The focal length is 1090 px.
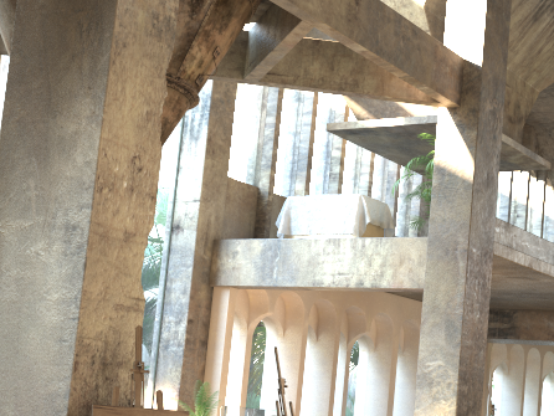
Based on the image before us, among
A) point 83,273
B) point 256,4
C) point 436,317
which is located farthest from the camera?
point 436,317

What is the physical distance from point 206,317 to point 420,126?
4.47 meters

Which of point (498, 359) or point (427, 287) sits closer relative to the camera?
point (427, 287)

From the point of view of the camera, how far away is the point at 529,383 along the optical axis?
25868mm

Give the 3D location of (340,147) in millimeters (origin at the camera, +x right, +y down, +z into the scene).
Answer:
(1149, -1077, 19546)

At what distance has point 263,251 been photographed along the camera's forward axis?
16.3 m

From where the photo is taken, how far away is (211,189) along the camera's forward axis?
1689cm

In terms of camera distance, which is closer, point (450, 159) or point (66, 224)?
point (66, 224)

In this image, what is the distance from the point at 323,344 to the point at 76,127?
11388 mm

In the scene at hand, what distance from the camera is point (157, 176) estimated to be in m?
8.46

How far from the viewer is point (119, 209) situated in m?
8.14

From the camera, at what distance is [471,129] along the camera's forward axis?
14.1 metres

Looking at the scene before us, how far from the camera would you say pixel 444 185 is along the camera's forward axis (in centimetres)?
1417

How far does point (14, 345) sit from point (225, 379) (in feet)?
28.2

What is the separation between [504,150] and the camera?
1815 cm

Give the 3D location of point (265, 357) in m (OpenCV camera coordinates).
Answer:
(-0.59, 7.60, 55.73)

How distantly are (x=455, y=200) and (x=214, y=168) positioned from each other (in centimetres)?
439

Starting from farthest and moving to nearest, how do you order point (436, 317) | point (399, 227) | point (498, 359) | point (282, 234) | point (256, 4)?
point (399, 227) → point (498, 359) → point (282, 234) → point (436, 317) → point (256, 4)

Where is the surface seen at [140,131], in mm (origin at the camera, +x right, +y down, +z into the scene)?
(-993, -562, 8336)

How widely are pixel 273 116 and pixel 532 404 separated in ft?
38.2

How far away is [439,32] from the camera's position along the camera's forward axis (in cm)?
1714

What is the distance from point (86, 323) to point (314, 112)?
37.8ft

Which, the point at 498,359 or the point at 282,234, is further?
the point at 498,359
